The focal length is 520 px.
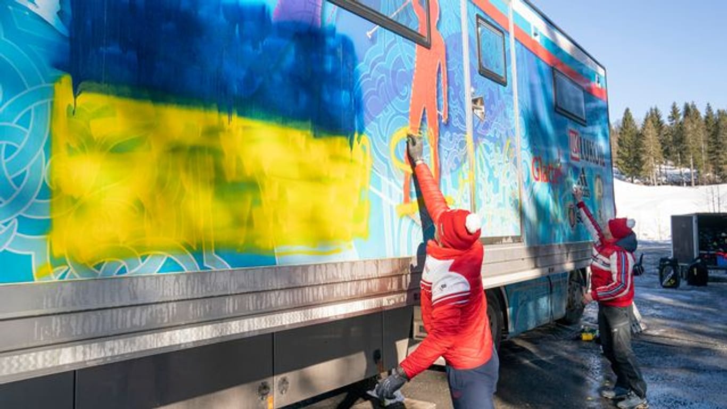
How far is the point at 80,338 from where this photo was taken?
1.83 meters

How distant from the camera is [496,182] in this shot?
4.86 metres

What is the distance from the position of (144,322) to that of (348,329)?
1594mm

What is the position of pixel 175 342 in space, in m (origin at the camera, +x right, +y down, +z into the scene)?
(-0.77, 0.57, 2.12)

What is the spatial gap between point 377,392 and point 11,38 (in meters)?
2.31

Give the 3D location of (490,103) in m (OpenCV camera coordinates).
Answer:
(1.21, -0.96, 4.89)

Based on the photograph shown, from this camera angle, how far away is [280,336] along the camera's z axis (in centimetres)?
289

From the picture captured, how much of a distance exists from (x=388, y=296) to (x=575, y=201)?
14.6 ft

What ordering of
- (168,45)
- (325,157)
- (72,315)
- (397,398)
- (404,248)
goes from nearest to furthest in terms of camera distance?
(72,315)
(168,45)
(325,157)
(404,248)
(397,398)

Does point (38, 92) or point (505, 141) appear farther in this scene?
point (505, 141)

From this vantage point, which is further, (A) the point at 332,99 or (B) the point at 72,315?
(A) the point at 332,99

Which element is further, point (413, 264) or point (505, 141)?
point (505, 141)

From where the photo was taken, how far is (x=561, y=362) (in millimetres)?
6559

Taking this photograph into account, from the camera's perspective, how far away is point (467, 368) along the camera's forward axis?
2818 millimetres

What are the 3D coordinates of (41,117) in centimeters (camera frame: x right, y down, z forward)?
(-115, -31, 184)

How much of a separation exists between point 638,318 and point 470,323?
7.11 metres

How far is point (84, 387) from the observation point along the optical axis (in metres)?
2.04

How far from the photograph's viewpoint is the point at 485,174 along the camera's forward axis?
468cm

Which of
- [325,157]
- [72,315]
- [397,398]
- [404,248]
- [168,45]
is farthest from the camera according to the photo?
[397,398]

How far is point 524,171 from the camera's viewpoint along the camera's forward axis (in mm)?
5473

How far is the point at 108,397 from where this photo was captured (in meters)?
2.13

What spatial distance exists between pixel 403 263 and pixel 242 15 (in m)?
1.86

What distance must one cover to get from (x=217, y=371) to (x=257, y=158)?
3.53ft
